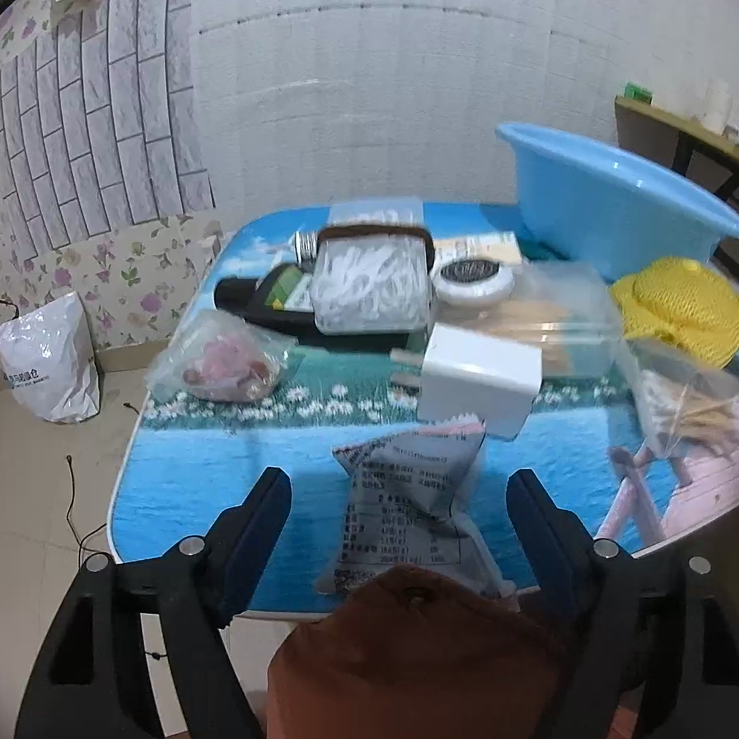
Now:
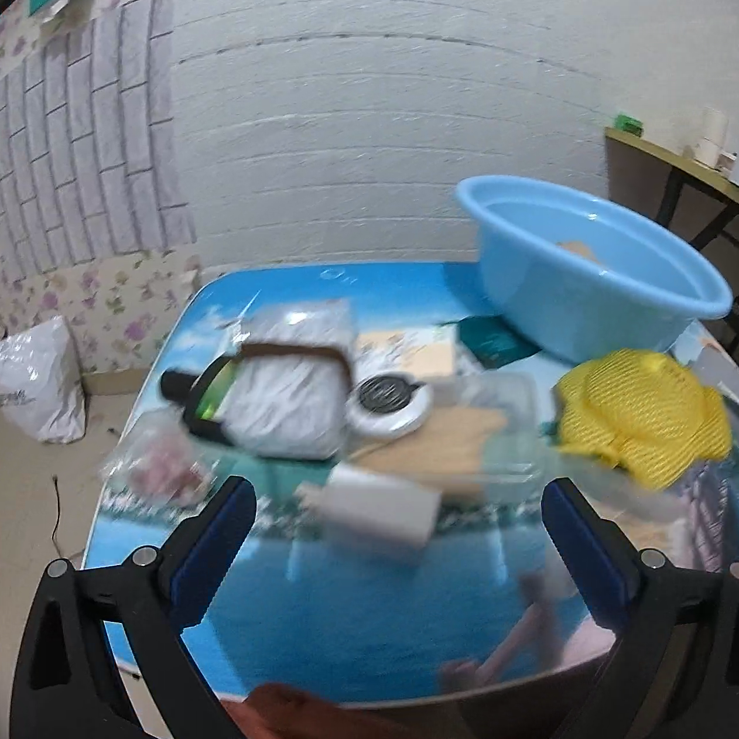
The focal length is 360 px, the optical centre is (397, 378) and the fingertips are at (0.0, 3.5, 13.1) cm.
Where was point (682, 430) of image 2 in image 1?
[725, 318]
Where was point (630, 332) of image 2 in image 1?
[664, 248]
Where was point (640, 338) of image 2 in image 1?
[673, 254]
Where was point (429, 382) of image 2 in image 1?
[507, 265]
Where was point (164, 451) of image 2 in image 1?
[225, 346]
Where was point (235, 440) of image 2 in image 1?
[316, 318]
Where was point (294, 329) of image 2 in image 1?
[373, 218]
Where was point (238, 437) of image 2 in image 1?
[320, 312]
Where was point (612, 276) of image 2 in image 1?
[648, 187]
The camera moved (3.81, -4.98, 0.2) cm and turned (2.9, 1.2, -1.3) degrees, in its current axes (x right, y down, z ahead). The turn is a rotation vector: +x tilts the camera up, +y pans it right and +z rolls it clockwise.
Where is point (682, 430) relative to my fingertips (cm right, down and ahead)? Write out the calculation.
Match in image 1: (725, 318)
Lens distortion: too large to triangulate
Depth: about 14.4 cm
Right of the camera: about 15.0 cm
Down from the camera: about 2.7 cm
Offset = (right, down, depth) - fingertips = (15.0, 2.7, 14.4) - (0.0, 3.5, 13.1) = (15.0, -0.8, 1.3) cm
Between the fingers? no
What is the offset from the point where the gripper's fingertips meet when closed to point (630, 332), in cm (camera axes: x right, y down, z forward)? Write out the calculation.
Match in image 1: (664, 248)
Lens distortion: too large to triangulate
Depth: about 20.3 cm
Right of the camera: about 15.6 cm
Down from the camera: about -3.0 cm
Offset = (right, down, depth) - fingertips = (15.6, -3.0, 20.3) - (0.0, 3.5, 13.1) = (15.6, -6.5, 7.2) cm
Between the fingers? no
